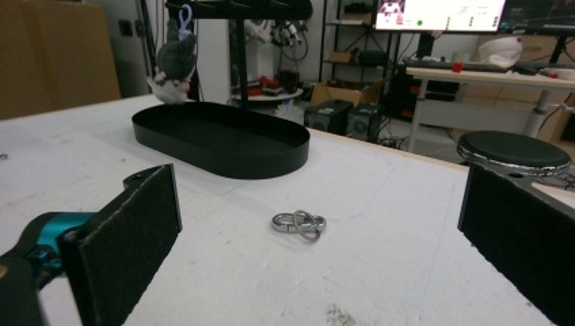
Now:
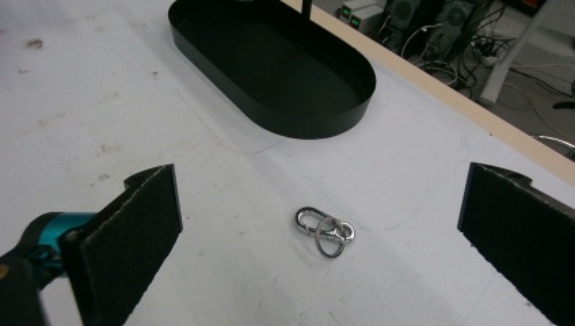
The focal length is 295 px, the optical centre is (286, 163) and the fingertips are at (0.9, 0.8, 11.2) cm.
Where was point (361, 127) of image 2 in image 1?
[307, 166]
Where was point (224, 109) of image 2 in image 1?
[191, 172]
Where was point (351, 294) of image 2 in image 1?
[337, 261]
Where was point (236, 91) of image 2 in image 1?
[201, 154]
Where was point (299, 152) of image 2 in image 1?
[262, 187]
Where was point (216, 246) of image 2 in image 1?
[206, 255]
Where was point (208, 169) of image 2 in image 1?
[186, 208]
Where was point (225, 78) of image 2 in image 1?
[190, 147]
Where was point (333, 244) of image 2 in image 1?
[310, 234]
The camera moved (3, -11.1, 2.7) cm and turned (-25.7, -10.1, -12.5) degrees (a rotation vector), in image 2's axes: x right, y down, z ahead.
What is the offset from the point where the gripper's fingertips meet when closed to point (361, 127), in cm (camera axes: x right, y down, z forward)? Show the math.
Match in image 1: (307, 166)
Lens distortion: small
With the camera's turn undone = (307, 166) rotated by (25.7, 10.1, 12.5) degrees = (380, 35)
Shift in y = 35 − 127 = -92 px
Pixels from centre = 35 − 163 = -128 px
Depth = (focal length × move down − pixels from centre × move ahead) / shift = (295 × (-11.1) − (-128) × 2.7) / (-92) = (-3274.5 − (-345.6)) / (-92) = -2928.9 / (-92) = 31.8 cm
Right of the camera = (x − centre x) × depth / focal length = (361 − 286) × 31.8 / 295 = 8.1 cm
Down from the camera = (y − centre y) × depth / focal length = (127 − 163) × 31.8 / 295 = -3.9 cm
Offset = (right, down, depth) − fingertips = (8.1, -3.9, 31.8) − (0.9, 0.8, 11.2) = (7.2, -4.7, 20.6) cm
Between the fingers? no
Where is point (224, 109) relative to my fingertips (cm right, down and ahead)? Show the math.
Match in image 1: (191, 172)
Lens distortion: small
With the camera's turn undone = (191, 172) rotated by (25.7, 10.1, 12.5) degrees = (255, 18)
Shift in y = 18 − 109 = -91 px
Pixels from centre = 18 − 163 = -145 px
Depth = (focal length × move down − pixels from centre × move ahead) / shift = (295 × (-11.1) − (-145) × 2.7) / (-91) = (-3274.5 − (-391.5)) / (-91) = -2883 / (-91) = 31.7 cm
Right of the camera = (x − centre x) × depth / focal length = (224 − 286) × 31.7 / 295 = -6.7 cm
Down from the camera = (y − centre y) × depth / focal length = (109 − 163) × 31.7 / 295 = -5.8 cm
Offset = (right, down, depth) − fingertips = (-6.7, -5.8, 31.7) − (0.9, 0.8, 11.2) = (-7.6, -6.6, 20.5) cm
Between the fingers? no
